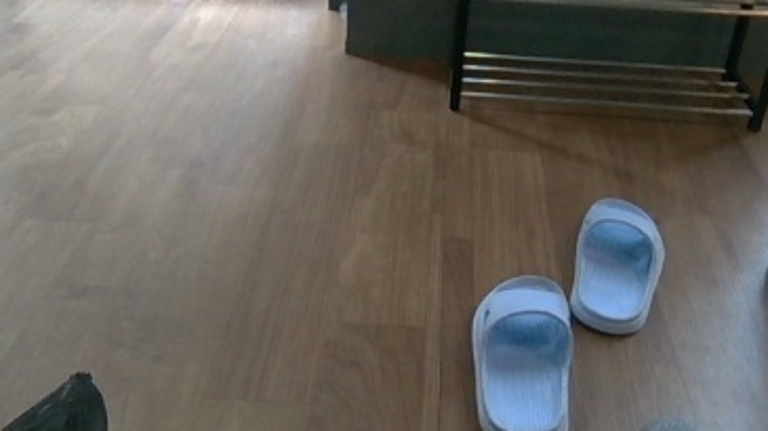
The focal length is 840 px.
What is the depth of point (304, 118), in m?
1.307
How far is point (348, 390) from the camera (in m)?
0.804
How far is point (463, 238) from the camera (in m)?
1.021
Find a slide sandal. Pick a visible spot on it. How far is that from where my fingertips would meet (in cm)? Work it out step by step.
Where the fingertips would meet: pixel (437, 406), depth ~ 10.2 cm
Slide sandal: pixel (520, 326), depth ~ 79.6 cm
Ahead = object depth - fingertip depth = 79.6 - 10.2 = 69.4 cm
Right of the fingertips ~ 13.9 cm
Down from the fingertips ~ 7.1 cm
Distance = sqrt(ahead**2 + right**2 + down**2) = sqrt(69.4**2 + 13.9**2 + 7.1**2) = 71.1 cm
